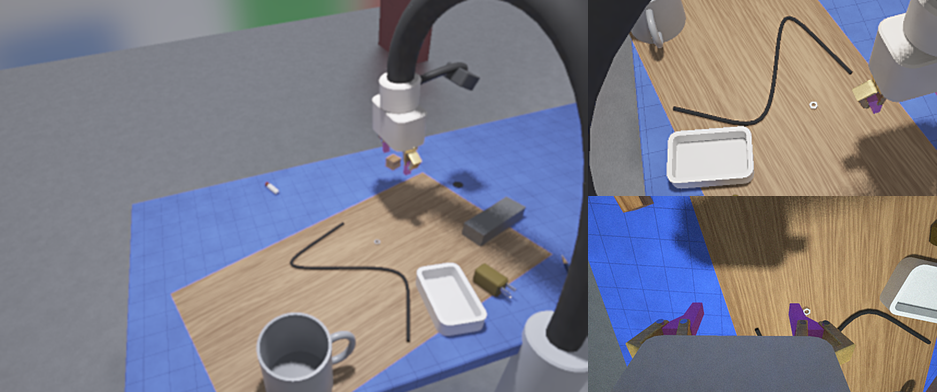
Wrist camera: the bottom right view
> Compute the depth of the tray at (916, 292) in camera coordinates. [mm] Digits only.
266
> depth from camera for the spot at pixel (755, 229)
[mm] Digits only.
235
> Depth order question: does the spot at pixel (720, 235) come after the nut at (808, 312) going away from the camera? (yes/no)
no
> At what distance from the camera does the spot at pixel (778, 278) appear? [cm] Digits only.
26.4
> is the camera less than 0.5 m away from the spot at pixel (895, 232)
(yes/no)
yes
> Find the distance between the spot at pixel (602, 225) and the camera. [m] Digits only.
0.238
